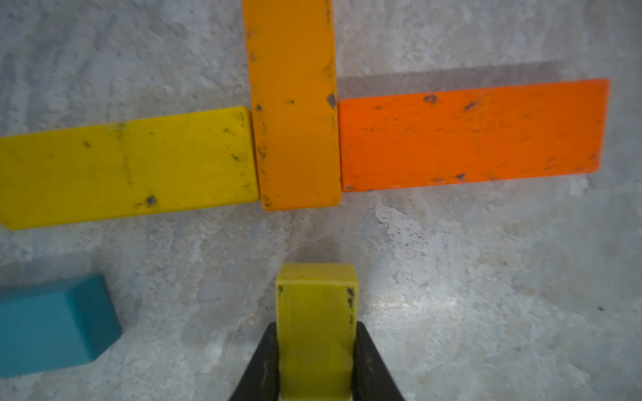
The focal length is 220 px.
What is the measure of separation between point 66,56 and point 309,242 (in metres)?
0.110

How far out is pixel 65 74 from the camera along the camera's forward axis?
0.082 meters

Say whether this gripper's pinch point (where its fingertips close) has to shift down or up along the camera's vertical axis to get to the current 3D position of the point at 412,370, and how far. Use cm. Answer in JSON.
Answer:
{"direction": "down", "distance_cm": 2.2}

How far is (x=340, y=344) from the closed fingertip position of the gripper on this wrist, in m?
0.020

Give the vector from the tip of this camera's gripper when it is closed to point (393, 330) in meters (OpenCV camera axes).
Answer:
(0.034, 0.003, 0.006)

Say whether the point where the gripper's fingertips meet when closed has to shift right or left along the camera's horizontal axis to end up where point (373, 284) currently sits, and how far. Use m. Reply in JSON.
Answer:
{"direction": "right", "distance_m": 0.024}

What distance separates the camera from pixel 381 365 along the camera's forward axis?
0.227 feet

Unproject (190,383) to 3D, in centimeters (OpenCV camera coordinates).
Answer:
(-5.8, 7.8, 10.4)

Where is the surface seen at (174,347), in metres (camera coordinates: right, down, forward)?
(-0.064, 0.060, 0.101)

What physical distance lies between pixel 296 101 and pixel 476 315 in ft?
0.372

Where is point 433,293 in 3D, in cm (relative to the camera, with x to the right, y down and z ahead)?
(5.1, 3.7, 9.8)

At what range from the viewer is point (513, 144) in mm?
74

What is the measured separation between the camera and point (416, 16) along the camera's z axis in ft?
0.265

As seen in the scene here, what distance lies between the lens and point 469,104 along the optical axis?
7.2 centimetres

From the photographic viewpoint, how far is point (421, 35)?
8.2cm

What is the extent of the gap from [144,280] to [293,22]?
10.9 centimetres

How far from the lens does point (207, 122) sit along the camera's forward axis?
0.234 ft

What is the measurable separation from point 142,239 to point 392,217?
103 mm

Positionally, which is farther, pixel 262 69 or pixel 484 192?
pixel 484 192

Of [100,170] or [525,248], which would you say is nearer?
[100,170]

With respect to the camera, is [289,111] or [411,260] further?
[411,260]

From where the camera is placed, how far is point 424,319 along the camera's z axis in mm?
100

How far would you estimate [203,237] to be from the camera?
93mm

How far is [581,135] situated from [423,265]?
2.59 inches

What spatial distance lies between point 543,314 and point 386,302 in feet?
0.234
